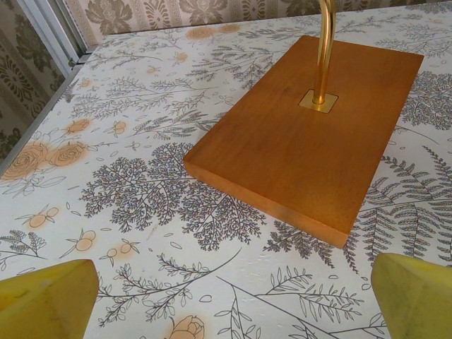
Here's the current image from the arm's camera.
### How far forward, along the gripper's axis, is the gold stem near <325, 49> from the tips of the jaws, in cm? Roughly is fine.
Around 14 centimeters forward.

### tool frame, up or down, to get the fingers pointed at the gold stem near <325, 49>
You'd move up.

